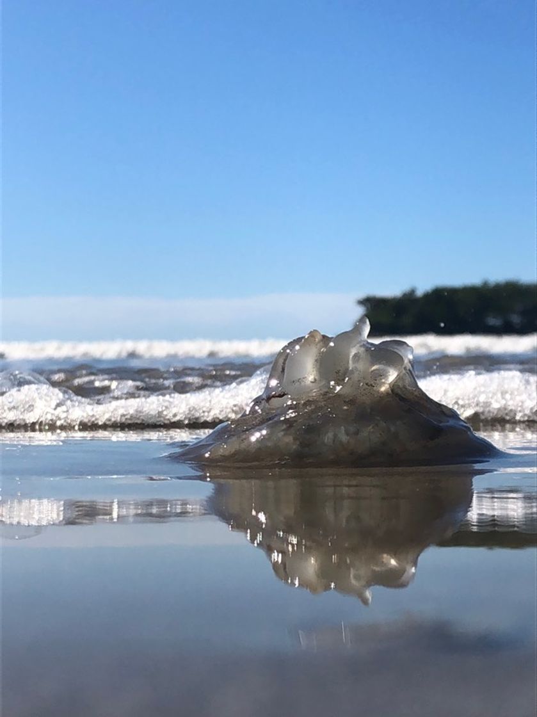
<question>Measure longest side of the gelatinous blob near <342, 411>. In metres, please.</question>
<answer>0.180</answer>
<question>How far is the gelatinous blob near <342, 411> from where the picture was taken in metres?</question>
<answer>0.767</answer>
